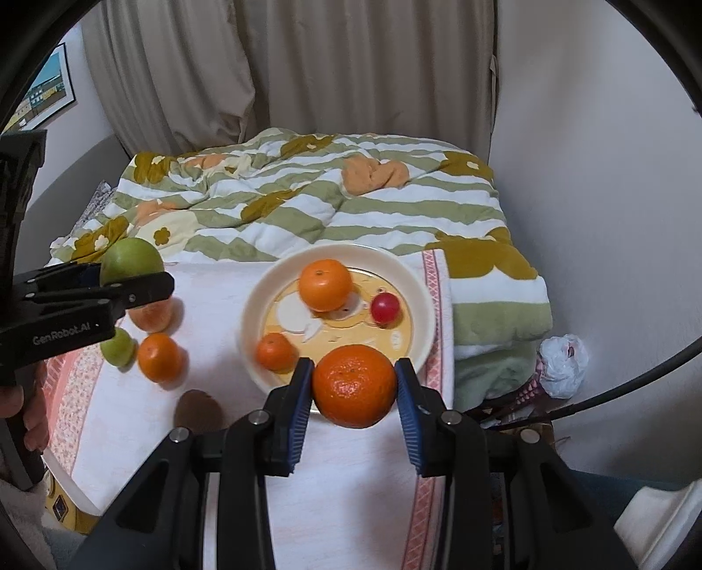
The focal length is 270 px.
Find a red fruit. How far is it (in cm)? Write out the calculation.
Location: (386, 308)
Edge pixels: (378, 294), (392, 322)
Span in pixels = √((392 − 378)² + (322 − 294)²) = 31 px
True span ≈ 3.1 cm
Depth = focal length × true span ÷ span in pixels = 270 × 3.1 ÷ 31 = 27.0 cm
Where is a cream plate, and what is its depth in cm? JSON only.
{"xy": [254, 316], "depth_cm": 28.5}
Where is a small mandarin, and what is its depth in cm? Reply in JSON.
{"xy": [276, 350], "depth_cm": 24.1}
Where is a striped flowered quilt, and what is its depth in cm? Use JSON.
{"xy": [306, 205], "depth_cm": 67.8}
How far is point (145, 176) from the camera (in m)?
0.85
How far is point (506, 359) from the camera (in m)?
0.48
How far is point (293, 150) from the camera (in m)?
0.99
